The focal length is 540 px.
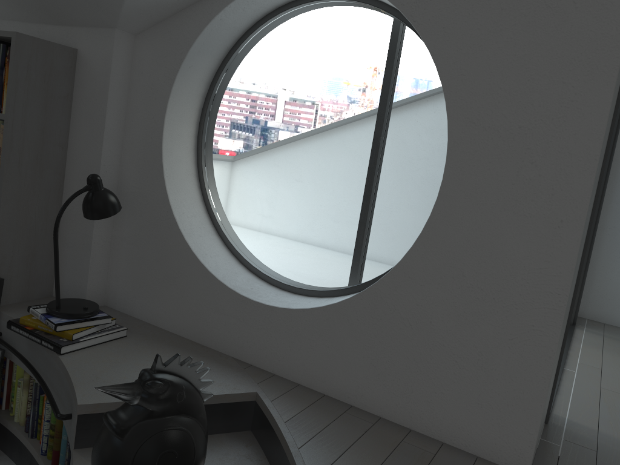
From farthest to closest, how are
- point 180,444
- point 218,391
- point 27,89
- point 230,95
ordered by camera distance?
point 230,95
point 27,89
point 218,391
point 180,444

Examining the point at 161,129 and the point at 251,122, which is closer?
the point at 161,129

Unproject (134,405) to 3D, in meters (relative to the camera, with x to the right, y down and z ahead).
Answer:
(-0.49, 0.53, 1.50)

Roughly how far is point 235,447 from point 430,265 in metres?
1.05

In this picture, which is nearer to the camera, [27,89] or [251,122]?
[27,89]

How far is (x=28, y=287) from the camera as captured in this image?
2868 millimetres

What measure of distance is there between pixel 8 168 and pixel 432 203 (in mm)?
37461

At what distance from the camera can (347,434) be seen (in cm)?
202

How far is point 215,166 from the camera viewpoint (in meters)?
22.6

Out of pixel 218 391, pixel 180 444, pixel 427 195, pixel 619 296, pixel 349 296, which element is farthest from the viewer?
pixel 427 195

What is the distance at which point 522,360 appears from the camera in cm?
192

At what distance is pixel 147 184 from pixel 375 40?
1263 inches

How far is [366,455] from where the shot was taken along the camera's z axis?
74.8 inches

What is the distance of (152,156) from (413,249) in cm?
146

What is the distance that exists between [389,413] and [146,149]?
1756 millimetres

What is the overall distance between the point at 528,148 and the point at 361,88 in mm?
32357

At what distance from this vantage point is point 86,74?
9.26 feet

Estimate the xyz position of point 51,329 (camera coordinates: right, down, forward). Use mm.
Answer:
(-1148, 504, 2386)

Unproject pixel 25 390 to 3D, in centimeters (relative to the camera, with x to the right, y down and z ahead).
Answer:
(-139, 85, 261)

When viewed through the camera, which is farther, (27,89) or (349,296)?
(27,89)

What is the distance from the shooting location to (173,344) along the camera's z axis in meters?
2.60

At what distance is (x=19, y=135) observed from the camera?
2657 mm

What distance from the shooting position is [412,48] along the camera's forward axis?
48241mm
